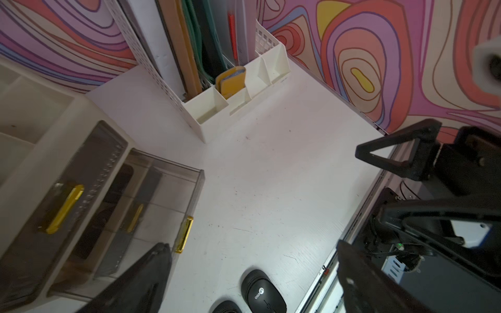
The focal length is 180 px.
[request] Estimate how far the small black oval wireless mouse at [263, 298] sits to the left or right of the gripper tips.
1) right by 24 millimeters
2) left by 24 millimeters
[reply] 1) right by 24 millimeters
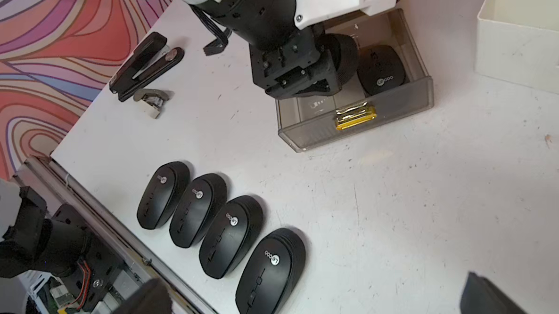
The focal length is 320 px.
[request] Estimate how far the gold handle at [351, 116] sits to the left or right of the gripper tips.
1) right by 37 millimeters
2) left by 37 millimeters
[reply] 1) right by 37 millimeters
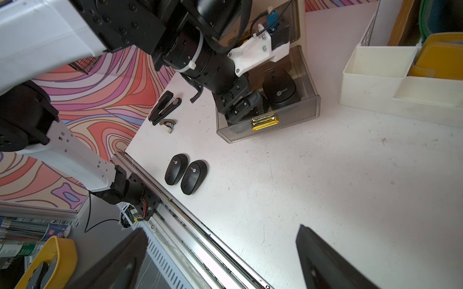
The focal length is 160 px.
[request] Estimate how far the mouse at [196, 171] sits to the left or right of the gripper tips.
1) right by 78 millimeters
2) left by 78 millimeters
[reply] 2) left by 78 millimeters
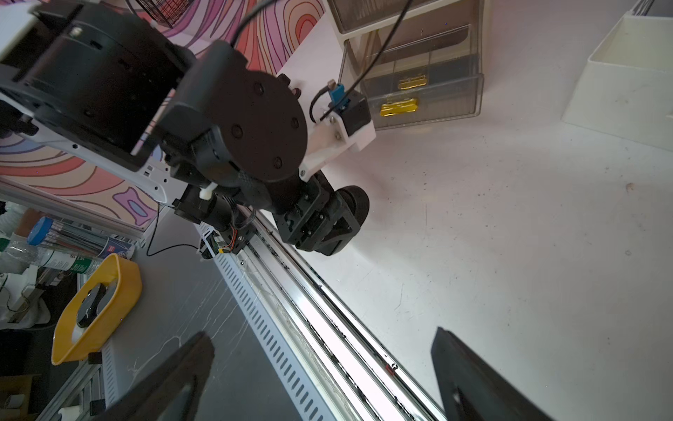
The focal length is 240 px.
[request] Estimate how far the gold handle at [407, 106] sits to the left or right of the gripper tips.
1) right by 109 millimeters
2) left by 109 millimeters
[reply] 1) right by 109 millimeters
